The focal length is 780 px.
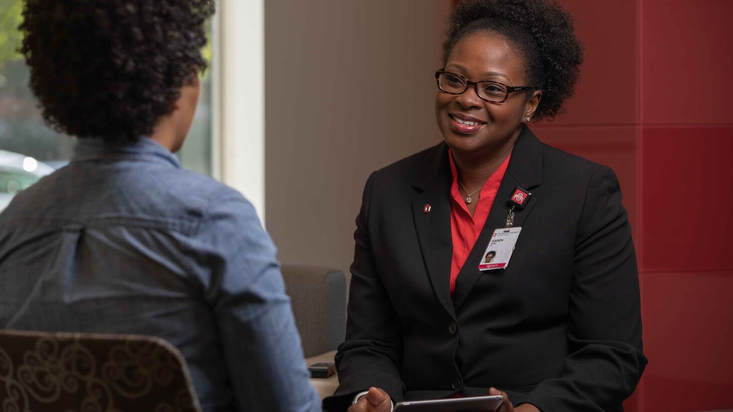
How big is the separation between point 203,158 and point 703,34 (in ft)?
9.03

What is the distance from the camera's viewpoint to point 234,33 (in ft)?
14.1

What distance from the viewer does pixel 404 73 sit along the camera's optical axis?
4395 millimetres

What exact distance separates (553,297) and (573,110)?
1.43 meters

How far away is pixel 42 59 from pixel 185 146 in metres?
3.49

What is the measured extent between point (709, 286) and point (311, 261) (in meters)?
2.00

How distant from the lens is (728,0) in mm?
3096

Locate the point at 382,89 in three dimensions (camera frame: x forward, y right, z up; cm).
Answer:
(434, 9, 65)

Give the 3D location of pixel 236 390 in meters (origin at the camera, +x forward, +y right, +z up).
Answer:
(1.09, -0.18, -0.26)

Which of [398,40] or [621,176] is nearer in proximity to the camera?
[621,176]

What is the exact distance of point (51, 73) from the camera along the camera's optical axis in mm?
1098

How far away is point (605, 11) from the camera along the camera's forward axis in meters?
3.07

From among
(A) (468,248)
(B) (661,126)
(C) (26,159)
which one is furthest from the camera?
(C) (26,159)

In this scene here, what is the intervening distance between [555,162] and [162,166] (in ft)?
4.14

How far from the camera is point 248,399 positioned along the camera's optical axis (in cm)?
109

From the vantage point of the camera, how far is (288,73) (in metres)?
4.15

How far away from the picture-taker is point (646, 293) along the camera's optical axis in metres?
3.09

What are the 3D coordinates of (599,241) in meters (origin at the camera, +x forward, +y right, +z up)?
(1.98, 0.59, -0.09)

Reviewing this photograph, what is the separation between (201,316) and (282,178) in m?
3.12

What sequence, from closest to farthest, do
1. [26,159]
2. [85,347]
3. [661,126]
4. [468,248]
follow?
[85,347] → [468,248] → [661,126] → [26,159]

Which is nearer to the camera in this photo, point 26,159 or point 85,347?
point 85,347

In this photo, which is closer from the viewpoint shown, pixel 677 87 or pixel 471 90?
pixel 471 90

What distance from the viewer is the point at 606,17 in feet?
10.1
